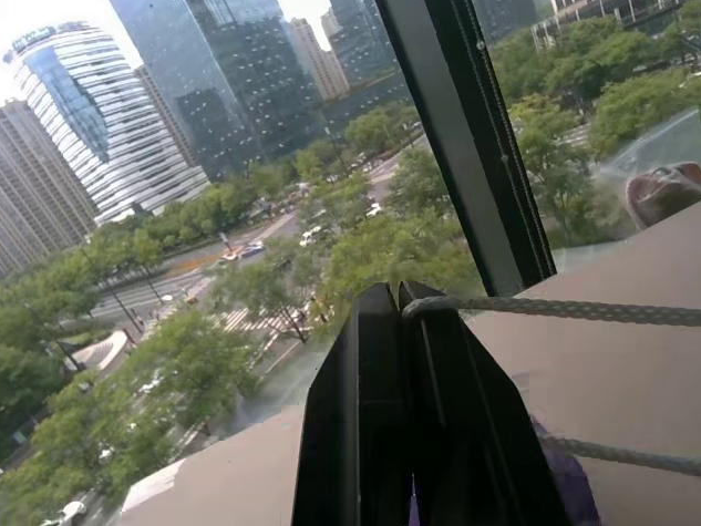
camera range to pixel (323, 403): 6.7 cm
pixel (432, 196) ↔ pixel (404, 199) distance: 7.2 cm
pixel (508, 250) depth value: 88.3 cm
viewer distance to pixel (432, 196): 106.2 cm
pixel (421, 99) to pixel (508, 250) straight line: 36.3 cm
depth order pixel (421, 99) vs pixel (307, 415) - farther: pixel (421, 99)
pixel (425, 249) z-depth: 109.8 cm
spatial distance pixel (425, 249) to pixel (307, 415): 105.2 cm
